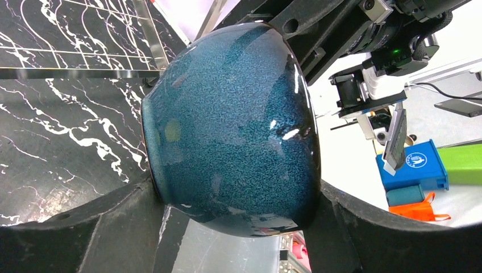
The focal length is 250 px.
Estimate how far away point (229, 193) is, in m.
0.10
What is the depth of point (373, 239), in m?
0.06
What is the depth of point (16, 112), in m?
0.31
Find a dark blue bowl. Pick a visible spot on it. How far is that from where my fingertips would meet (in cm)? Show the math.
Where the fingertips would meet: pixel (232, 168), depth ≈ 14.9 cm
Dark blue bowl: pixel (229, 126), depth ≈ 9.4 cm
Forward = object depth − fingertip depth = 9.4 − 14.9 = -5.5 cm
Right of the fingertips ≈ 0.0 cm
Down from the fingertips ≈ -2.2 cm
Straight-line distance = √(forward² + right² + down²) = √((-5.5)² + 0.0² + (-2.2)²) = 5.9 cm
